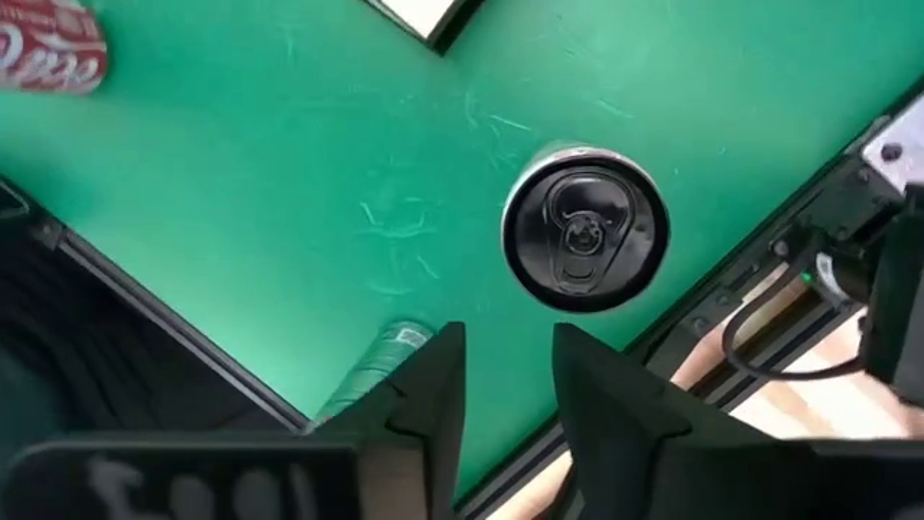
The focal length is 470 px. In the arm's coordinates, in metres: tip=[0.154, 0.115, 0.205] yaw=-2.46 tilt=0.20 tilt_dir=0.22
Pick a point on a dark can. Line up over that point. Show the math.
Dark can: pixel (585, 223)
Going straight down, the gripper lands at: (528, 272)
Error right in the picture ≈ 0.019 m
Error up in the picture ≈ 0.018 m
Picture right, in the arm's axes = (cos(yaw), sin(yaw)) = (cos(-2.46), sin(-2.46)) = (-0.777, -0.630)
Picture up, in the arm's axes = (-sin(yaw), cos(yaw)) = (0.630, -0.777)
Move = error right · picture right + error up · picture up = 0.019 · (-0.777, -0.630) + 0.018 · (0.630, -0.777) = (-0.003, -0.026) m
Target = tip + move = (0.154, 0.115) + (-0.003, -0.026) = (0.151, 0.089) m
Length of the move = √((-0.003)² + (-0.026)²) = 0.026 m
Lined up already (within 0.02 m)? 0.026 ≥ 0.02, so no
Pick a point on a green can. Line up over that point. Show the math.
Green can: pixel (402, 337)
Going straight down, the gripper lands at: (528, 272)
Error right in the picture ≈ -0.090 m
Error up in the picture ≈ -0.088 m
Picture right, in the arm's axes = (cos(yaw), sin(yaw)) = (cos(-2.46), sin(-2.46)) = (-0.777, -0.630)
Picture up, in the arm's axes = (-sin(yaw), cos(yaw)) = (0.630, -0.777)
Move = error right · picture right + error up · picture up = -0.090 · (-0.777, -0.630) + (-0.088) · (0.630, -0.777) = (0.014, 0.125) m
Target = tip + move = (0.154, 0.115) + (0.014, 0.125) = (0.168, 0.240) m
Length of the move = √(0.014² + 0.125²) = 0.126 m
Lined up already (within 0.02 m)? 0.126 ≥ 0.02, so no
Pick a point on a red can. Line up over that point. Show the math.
Red can: pixel (52, 44)
Going straight down, the gripper lands at: (528, 272)
Error right in the picture ≈ -0.297 m
Error up in the picture ≈ 0.099 m
Picture right, in the arm's axes = (cos(yaw), sin(yaw)) = (cos(-2.46), sin(-2.46)) = (-0.777, -0.630)
Picture up, in the arm's axes = (-sin(yaw), cos(yaw)) = (0.630, -0.777)
Move = error right · picture right + error up · picture up = -0.297 · (-0.777, -0.630) + 0.099 · (0.630, -0.777) = (0.293, 0.110) m
Target = tip + move = (0.154, 0.115) + (0.293, 0.110) = (0.447, 0.225) m
Length of the move = √(0.293² + 0.110²) = 0.313 m
Lined up already (within 0.02 m)? 0.313 ≥ 0.02, so no
